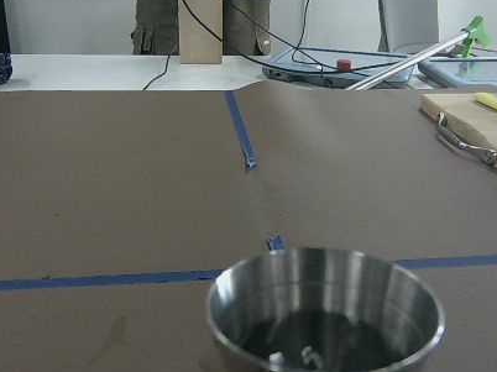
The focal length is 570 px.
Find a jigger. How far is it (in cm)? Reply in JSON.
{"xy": [325, 331], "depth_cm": 22.2}
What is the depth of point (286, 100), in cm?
66.8
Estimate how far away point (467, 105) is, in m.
0.622
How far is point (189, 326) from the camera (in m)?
0.292
